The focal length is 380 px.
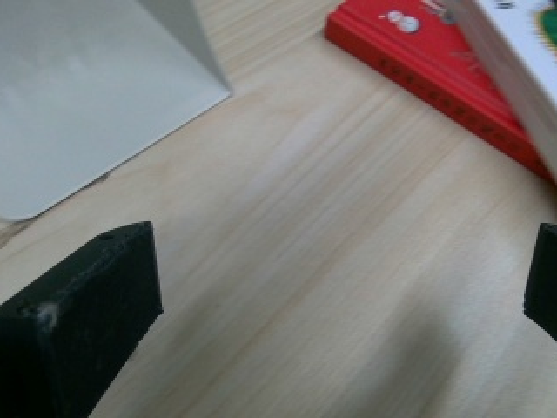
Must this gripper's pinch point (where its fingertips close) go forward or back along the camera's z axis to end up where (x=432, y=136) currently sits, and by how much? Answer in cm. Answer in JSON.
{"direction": "forward", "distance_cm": 2.8}

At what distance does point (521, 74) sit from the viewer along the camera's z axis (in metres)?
0.131

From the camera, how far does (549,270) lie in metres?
0.076

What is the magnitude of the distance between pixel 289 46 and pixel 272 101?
31 mm

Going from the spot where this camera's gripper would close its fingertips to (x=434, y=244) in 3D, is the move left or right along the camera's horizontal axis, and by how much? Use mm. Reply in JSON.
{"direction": "right", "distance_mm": 34}

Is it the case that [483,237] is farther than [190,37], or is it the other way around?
[190,37]

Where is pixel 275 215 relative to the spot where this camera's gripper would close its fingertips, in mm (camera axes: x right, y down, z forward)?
(-19, -5, 13)

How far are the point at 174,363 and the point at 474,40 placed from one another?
0.160m

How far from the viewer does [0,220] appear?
12.1 centimetres

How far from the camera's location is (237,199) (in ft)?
0.417

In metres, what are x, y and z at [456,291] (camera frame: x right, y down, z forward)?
(0.057, 0.026, 0.116)

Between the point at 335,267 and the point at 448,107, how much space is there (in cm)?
7.9

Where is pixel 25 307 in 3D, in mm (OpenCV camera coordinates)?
(-36, 14, 56)

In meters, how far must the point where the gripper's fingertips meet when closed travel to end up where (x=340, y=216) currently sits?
0.014

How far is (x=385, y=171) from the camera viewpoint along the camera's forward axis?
0.134 meters

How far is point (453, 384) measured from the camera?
0.105 m

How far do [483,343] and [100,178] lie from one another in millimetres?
132

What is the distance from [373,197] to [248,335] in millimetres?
61

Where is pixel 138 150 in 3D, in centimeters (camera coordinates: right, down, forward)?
(-4.7, -2.0, 13.3)

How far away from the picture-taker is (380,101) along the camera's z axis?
14.7 centimetres

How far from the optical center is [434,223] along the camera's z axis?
0.126m

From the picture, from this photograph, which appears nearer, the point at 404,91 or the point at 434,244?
the point at 434,244

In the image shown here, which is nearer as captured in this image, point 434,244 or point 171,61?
point 434,244

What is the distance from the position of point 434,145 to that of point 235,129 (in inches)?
2.94

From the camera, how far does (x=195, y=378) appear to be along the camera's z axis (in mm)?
104
